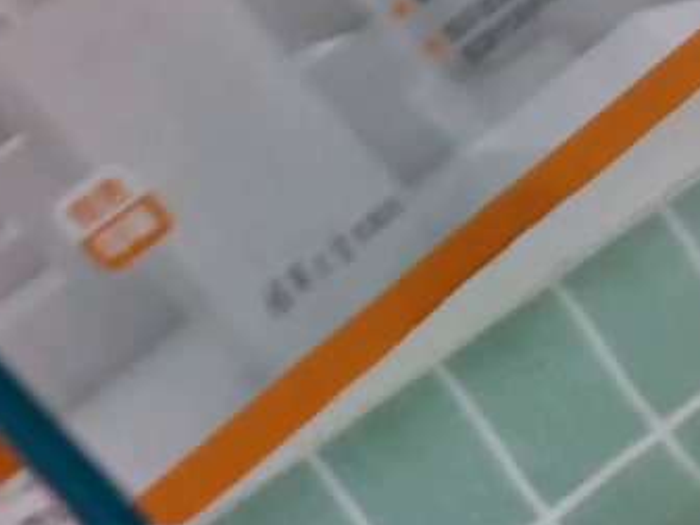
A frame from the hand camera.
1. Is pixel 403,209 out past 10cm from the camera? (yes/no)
yes
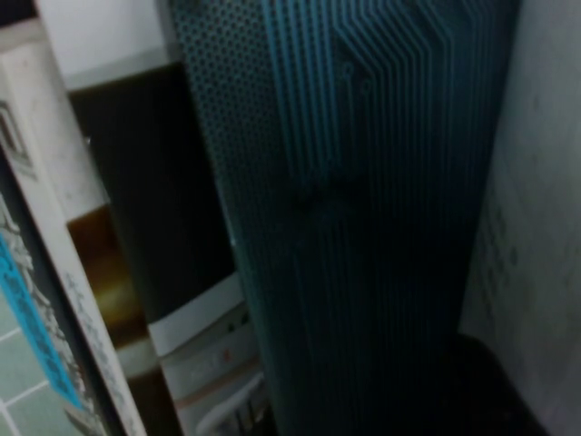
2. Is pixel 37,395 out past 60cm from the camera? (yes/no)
no
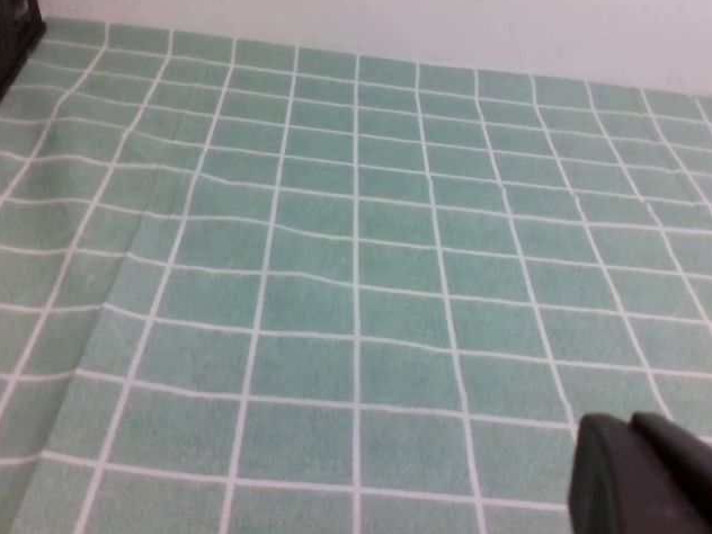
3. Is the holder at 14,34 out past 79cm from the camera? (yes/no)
no
